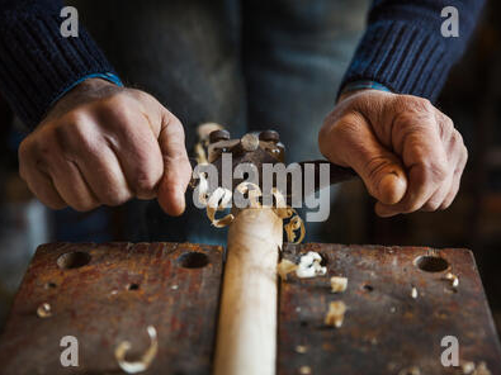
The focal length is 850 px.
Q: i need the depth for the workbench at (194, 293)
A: 520 mm
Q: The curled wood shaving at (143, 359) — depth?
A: 475 mm
